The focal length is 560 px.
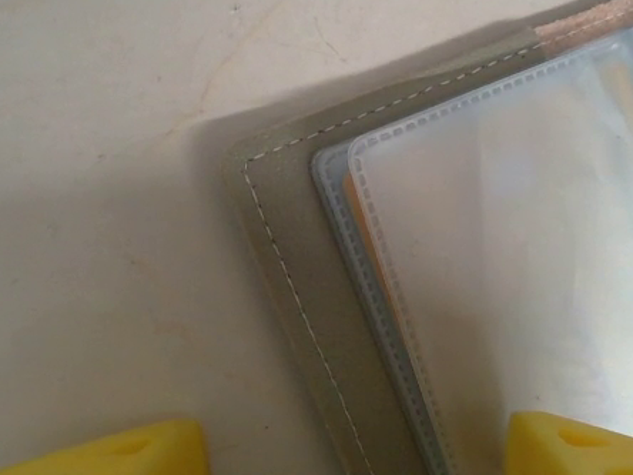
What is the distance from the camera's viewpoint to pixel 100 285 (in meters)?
0.09

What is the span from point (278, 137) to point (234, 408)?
0.05 m

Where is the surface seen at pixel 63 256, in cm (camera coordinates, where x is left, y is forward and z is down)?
(3.8, 8.7, 0.3)

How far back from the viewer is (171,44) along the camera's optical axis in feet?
0.28

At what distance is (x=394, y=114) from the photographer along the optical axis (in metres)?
0.10

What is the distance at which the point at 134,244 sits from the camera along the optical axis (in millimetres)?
89

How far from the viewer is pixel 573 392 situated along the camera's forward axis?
101 mm

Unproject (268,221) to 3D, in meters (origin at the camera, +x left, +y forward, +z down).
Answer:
(0.008, 0.092, -0.003)

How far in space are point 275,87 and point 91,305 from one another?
0.04 metres

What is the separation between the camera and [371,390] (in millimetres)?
99

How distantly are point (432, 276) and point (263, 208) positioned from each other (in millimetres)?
32

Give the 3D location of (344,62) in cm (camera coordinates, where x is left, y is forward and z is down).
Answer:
(-0.5, 9.2, -2.9)

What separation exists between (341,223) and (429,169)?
0.02m

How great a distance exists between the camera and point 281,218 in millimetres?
93

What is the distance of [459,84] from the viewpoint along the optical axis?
0.317 ft

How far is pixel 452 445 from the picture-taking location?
10.1 centimetres

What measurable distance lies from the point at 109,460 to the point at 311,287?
3.9 cm
